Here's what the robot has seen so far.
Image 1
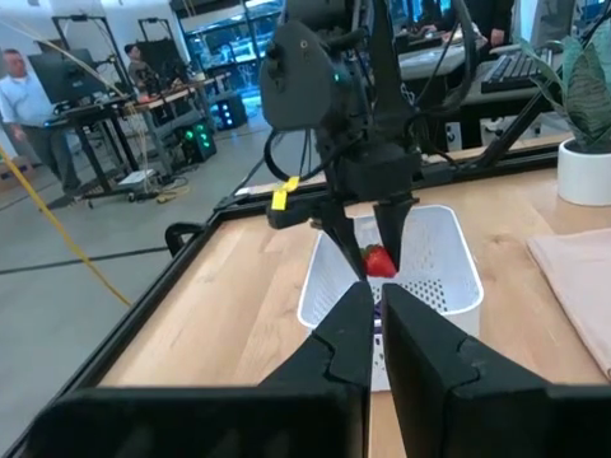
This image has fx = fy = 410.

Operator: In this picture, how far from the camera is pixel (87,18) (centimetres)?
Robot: Pixel (87,18) is at a depth of 430 centimeters.
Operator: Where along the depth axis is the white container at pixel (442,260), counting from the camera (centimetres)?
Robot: The estimated depth of the white container at pixel (442,260) from the camera is 48 centimeters.
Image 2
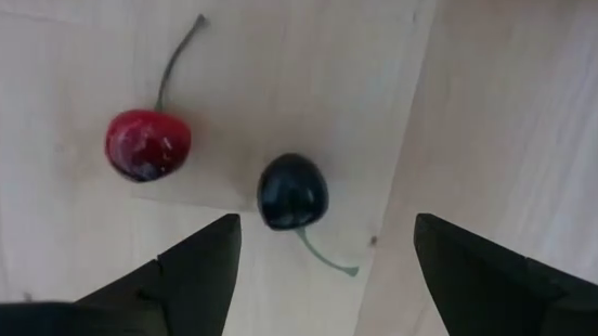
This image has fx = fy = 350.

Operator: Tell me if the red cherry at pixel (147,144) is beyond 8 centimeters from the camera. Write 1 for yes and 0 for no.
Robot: 1
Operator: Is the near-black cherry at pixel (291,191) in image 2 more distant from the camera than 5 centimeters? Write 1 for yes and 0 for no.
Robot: 1
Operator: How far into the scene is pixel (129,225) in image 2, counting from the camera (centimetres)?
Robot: Relative to the camera, pixel (129,225) in image 2 sits at a depth of 13 centimeters.
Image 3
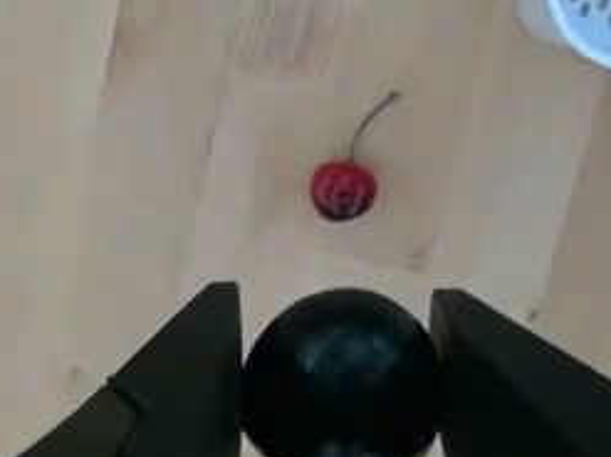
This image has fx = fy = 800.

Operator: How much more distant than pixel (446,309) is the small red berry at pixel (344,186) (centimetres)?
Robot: Taking pixel (446,309) as the reference, the small red berry at pixel (344,186) is farther away by 20 centimeters.
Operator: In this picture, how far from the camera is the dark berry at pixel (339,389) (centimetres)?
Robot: In camera coordinates, the dark berry at pixel (339,389) has a depth of 9 centimeters.
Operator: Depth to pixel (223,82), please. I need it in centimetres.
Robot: Pixel (223,82) is at a depth of 31 centimeters.
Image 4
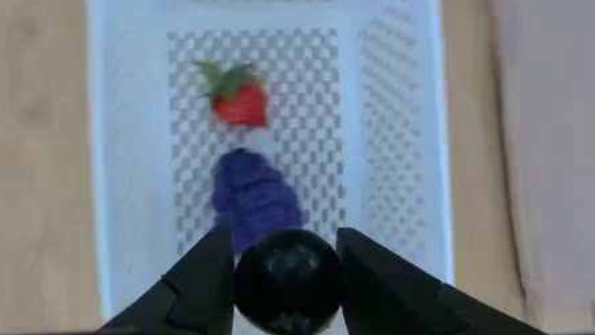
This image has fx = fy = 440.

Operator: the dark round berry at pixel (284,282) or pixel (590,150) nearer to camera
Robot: Of the two, the dark round berry at pixel (284,282) and pixel (590,150), the one nearest the camera is the dark round berry at pixel (284,282).
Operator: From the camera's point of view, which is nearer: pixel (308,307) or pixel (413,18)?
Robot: Of pixel (308,307) and pixel (413,18), the lower depth value goes to pixel (308,307).
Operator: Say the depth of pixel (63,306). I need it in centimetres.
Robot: The depth of pixel (63,306) is 24 centimeters.
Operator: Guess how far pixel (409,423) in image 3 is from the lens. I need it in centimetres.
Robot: Pixel (409,423) in image 3 lies at roughly 10 centimeters from the camera.
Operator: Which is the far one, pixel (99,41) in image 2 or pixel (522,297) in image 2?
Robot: As for pixel (99,41) in image 2 and pixel (522,297) in image 2, the farther away is pixel (99,41) in image 2.
